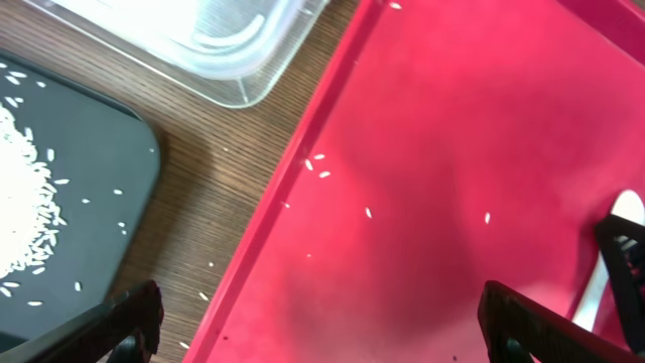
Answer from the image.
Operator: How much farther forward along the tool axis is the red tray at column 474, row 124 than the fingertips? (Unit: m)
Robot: ~0.135 metres
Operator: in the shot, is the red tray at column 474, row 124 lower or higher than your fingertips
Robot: higher
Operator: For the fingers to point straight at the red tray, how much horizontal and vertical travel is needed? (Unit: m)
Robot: right: 0.098 metres / up: 0.013 metres
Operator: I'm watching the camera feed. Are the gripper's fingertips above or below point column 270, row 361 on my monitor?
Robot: above
